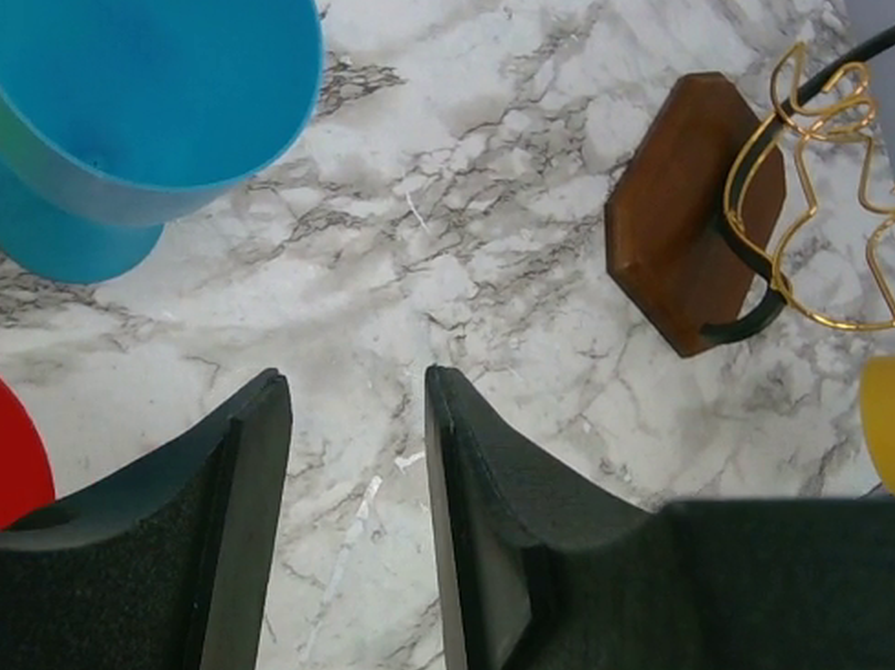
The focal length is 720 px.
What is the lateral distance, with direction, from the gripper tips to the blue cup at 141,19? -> Left: 0.070 m
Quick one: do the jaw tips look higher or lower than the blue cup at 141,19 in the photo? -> Lower
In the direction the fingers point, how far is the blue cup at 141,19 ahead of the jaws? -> 0.129 m
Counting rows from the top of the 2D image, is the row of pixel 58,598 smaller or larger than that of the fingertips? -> Larger
